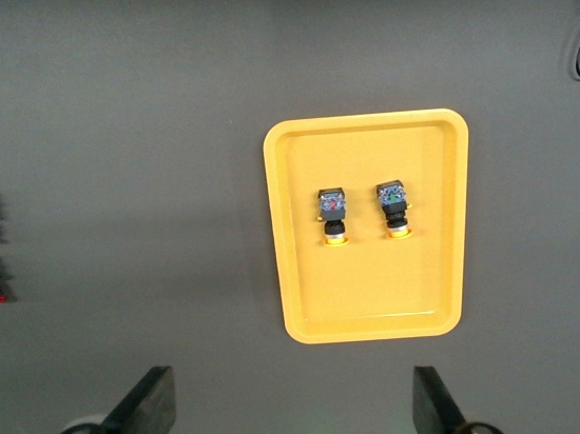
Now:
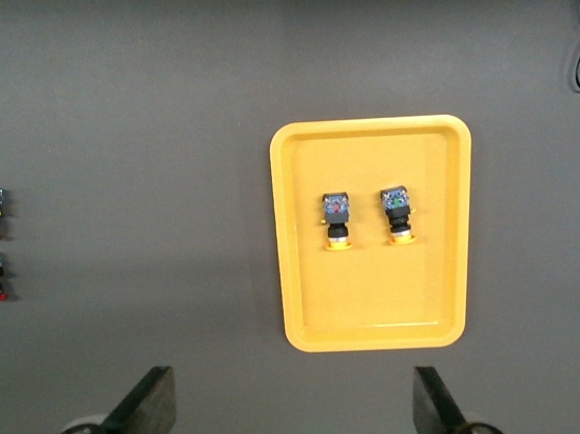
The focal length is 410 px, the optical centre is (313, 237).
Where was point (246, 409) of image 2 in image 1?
[249, 397]
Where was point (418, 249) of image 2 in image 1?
[414, 242]
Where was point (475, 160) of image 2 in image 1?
[472, 152]
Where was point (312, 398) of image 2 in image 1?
[313, 385]
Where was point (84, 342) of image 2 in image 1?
[87, 340]
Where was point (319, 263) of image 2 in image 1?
[316, 258]
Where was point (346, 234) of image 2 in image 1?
[343, 230]
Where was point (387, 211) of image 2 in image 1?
[384, 206]
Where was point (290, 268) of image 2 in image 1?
[288, 264]
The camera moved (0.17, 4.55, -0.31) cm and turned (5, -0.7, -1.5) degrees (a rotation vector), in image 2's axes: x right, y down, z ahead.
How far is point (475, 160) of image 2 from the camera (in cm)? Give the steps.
In image 1: (472, 152)
Lens distortion: small
Without the rotation = (472, 152) rotated by (-5, 0.7, 1.5) degrees = (477, 193)
Parallax in y = 193 - 160 = 33 px
Pixels from centre = 193 - 237 = -44 px
Depth = (focal length * move down - pixels from centre * move ahead) / parallax = (410 * 4.55 - (-44) * (-0.31)) / 33 = (1865.5 - 13.64) / 33 = 1851.86 / 33 = 56.1 cm
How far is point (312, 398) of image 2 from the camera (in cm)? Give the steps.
In image 1: (313, 385)
Lens distortion: small
Without the rotation = (313, 385) rotated by (-5, 0.7, 1.5) degrees = (314, 427)
Parallax in y = 427 - 398 = 29 px
Pixels from centre = 427 - 237 = 190 px
Depth = (focal length * move down - pixels from centre * move ahead) / parallax = (410 * 4.55 - 190 * (-0.31)) / 29 = (1865.5 - (-58.9)) / 29 = 1924.4 / 29 = 66.4 cm
